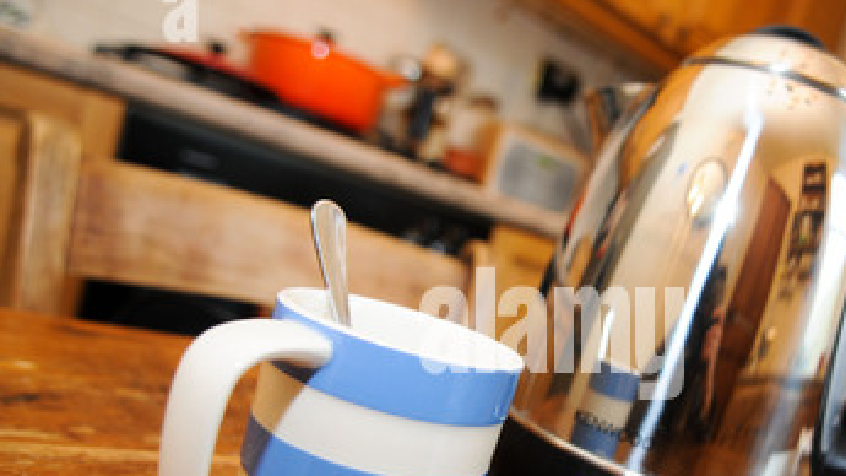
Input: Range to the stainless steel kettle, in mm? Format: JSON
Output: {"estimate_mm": 422}
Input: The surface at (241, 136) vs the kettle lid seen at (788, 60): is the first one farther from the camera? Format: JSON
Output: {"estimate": true}
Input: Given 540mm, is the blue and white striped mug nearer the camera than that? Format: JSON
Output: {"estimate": true}
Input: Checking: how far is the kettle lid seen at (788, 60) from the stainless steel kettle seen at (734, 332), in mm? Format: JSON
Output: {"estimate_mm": 130}
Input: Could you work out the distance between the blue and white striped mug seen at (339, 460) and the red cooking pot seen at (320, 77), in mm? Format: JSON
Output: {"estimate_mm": 1292}
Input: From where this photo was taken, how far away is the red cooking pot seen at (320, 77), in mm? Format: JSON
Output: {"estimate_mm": 1489}
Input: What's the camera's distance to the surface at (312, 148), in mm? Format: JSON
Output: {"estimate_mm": 1341}
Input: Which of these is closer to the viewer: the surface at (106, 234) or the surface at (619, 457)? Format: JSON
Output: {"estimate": "surface at (619, 457)"}
